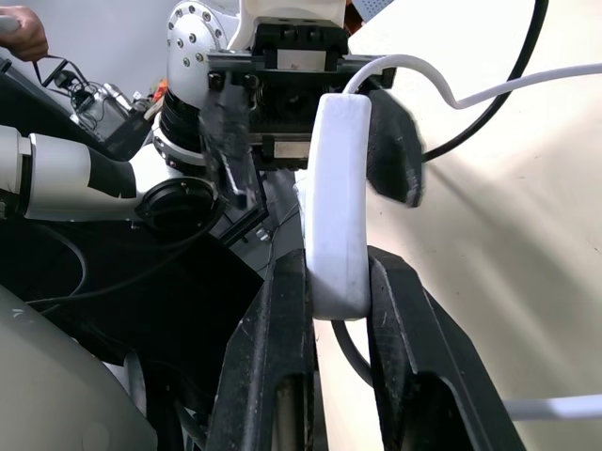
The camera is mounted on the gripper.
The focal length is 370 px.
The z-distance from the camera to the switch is nine centimetres.
